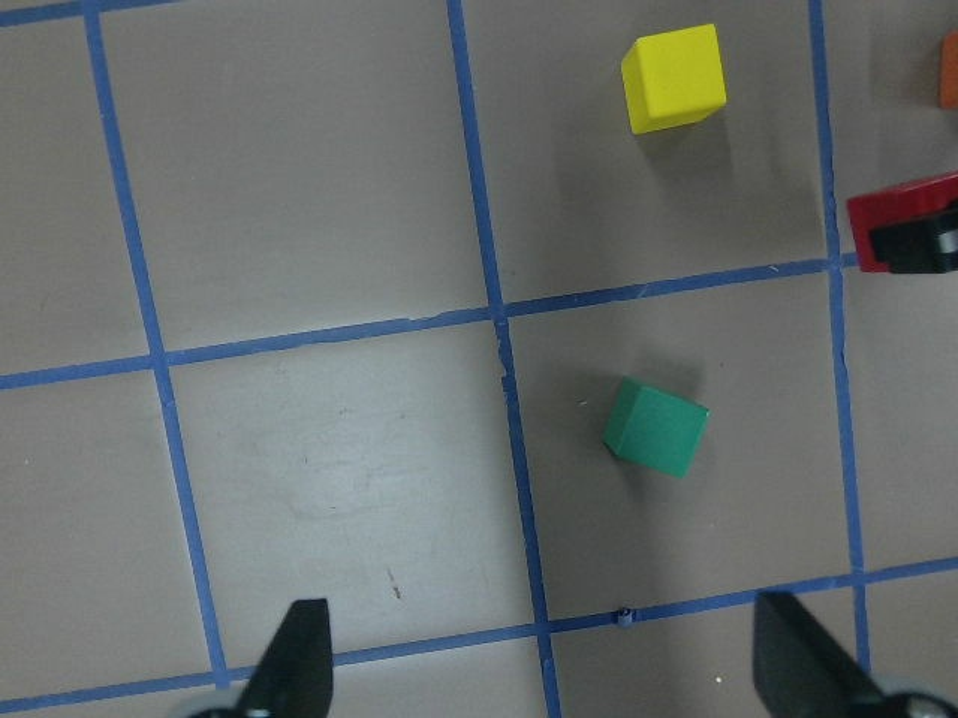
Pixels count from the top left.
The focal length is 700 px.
What width must the gripper clear to close on the yellow cube near x=674, y=78?
About 2.4 inches
Estimate the distance that separates the yellow cube near x=674, y=78 and the green cube near x=656, y=427.
About 8.4 inches
